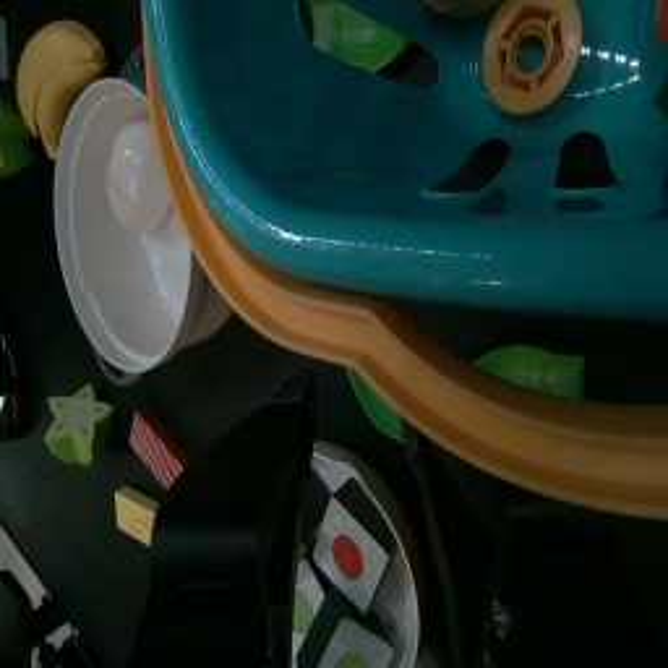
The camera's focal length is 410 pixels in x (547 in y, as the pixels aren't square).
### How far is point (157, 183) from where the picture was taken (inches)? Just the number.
9.2

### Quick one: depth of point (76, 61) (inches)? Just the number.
10.4

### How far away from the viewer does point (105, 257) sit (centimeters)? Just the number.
25.8

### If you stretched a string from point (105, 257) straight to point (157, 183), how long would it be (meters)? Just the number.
0.058

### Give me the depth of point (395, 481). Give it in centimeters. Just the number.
21.5

